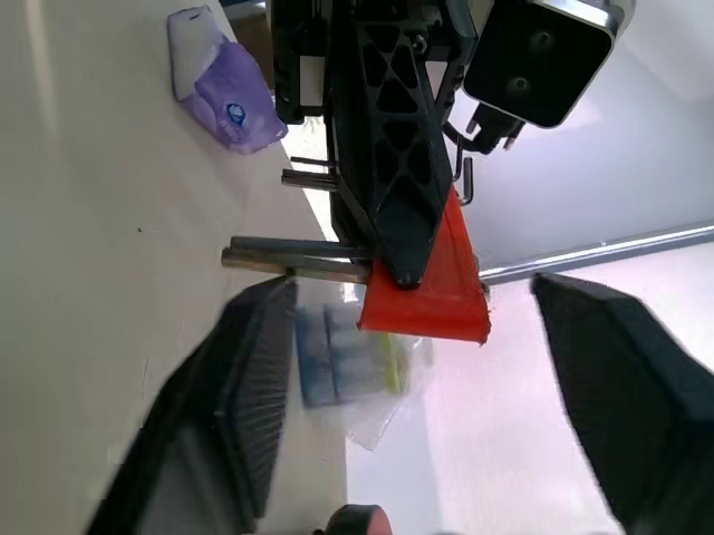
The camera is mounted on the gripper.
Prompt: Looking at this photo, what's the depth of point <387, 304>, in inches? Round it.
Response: 4

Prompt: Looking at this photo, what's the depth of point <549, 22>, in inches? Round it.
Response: 5

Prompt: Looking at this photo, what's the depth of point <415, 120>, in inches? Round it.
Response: 4

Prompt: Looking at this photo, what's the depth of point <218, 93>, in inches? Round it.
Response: 15

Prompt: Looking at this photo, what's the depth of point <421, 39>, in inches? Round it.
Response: 5

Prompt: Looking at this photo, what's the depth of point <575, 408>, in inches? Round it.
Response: 3

